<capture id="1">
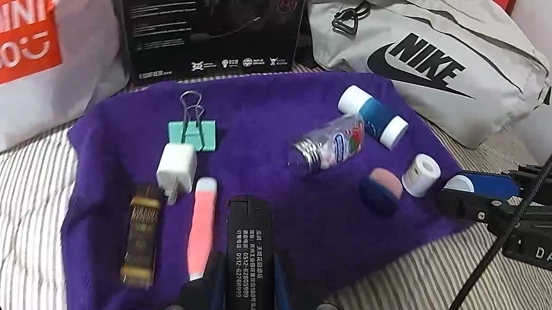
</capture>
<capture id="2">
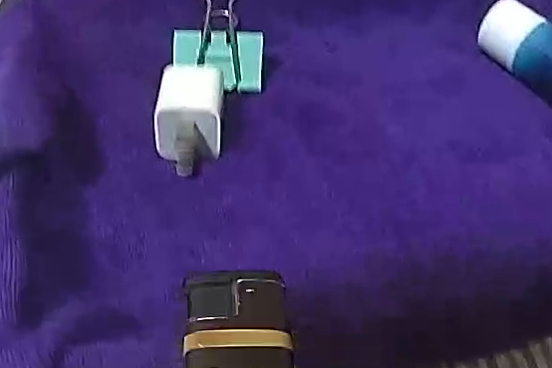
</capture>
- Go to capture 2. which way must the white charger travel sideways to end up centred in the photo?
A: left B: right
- B
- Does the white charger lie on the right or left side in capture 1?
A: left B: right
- A
